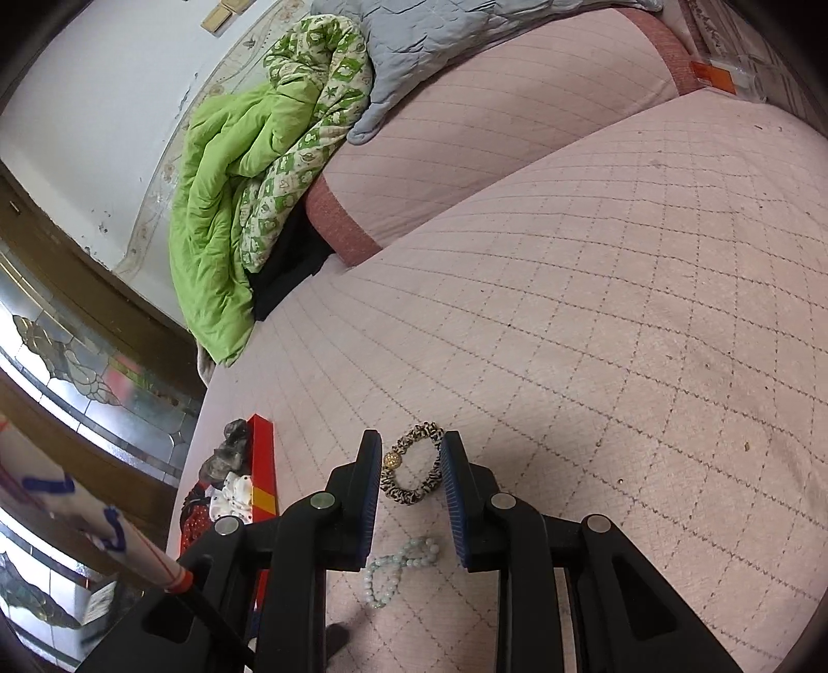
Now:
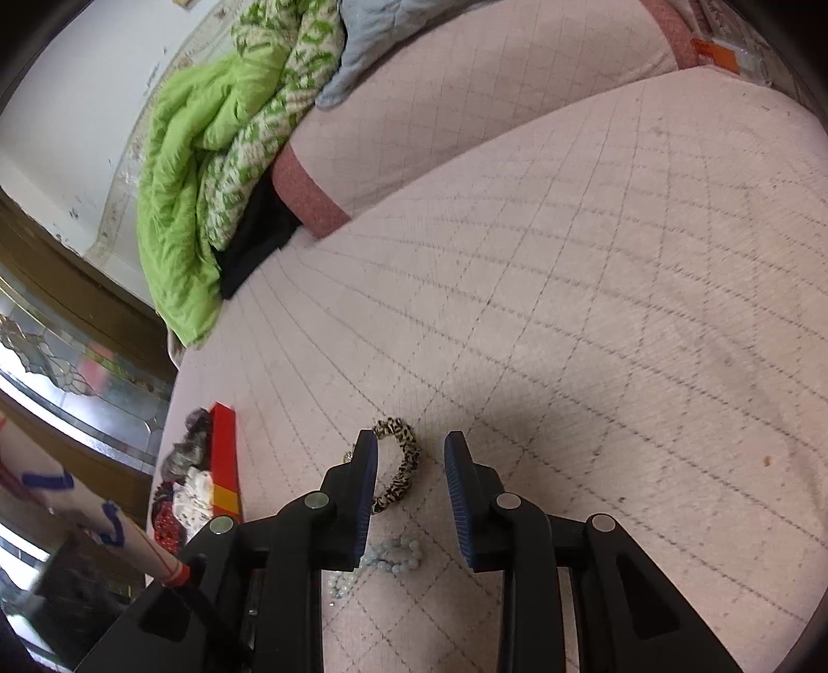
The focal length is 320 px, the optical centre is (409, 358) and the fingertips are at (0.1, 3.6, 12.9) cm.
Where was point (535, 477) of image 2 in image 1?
[549, 466]
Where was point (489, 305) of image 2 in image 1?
[510, 327]
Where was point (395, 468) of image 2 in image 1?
[430, 464]
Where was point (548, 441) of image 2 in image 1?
[559, 436]
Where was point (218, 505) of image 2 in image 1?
[258, 505]
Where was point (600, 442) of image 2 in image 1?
[600, 436]
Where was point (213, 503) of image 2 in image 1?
[253, 504]
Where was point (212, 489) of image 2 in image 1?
[252, 491]
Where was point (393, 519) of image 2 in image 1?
[426, 510]
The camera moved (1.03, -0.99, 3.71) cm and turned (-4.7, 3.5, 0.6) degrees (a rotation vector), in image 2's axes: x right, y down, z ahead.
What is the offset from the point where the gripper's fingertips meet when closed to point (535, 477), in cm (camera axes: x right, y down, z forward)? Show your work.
In image 1: (549, 466)
Lens distortion: noticeable, but triangulation still works here
Without the rotation = (549, 466) rotated by (4.7, -3.5, -0.6) degrees = (524, 434)
Parallax in y = 434 - 477 = -43 px
Pixels from centre = 434 - 358 = 76 px
Depth = (focal length · move down - pixels from centre · move ahead) / parallax = (320 · (-0.99) - 76 · 3.71) / (-43) = (-316.8 - 281.96) / (-43) = -598.76 / (-43) = 13.9 cm
Right of the camera ≈ 6.1 cm
Down from the camera ≈ 5.8 cm
Offset = (right, down, depth) - fingertips = (6.1, 5.8, 13.9) - (0.1, 3.6, 12.9) = (6.0, 2.2, 1.0) cm
Would the fingertips close on that exact spot? no
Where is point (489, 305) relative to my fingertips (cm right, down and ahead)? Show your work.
In image 1: (510, 327)
Lens distortion: small
Without the rotation = (510, 327) rotated by (4.7, -3.5, -0.6) degrees = (489, 300)
Parallax in y = 300 - 305 = -5 px, too small to triangulate
Estimated depth ≈ 20.9 cm
Right of the camera ≈ 5.4 cm
Down from the camera ≈ -3.6 cm
Offset = (right, down, depth) - fingertips = (5.4, -3.6, 20.9) - (0.1, 3.6, 12.9) = (5.3, -7.2, 8.0) cm
Would the fingertips close on that exact spot? no
